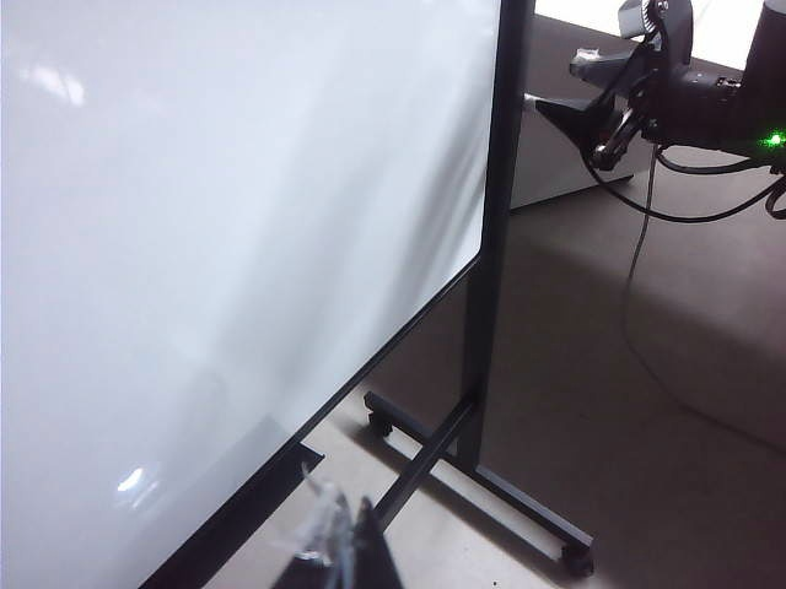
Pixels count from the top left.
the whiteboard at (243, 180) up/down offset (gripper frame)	down: 2.4 centimetres
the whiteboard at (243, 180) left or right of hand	left
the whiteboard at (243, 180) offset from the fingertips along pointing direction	26.4 centimetres
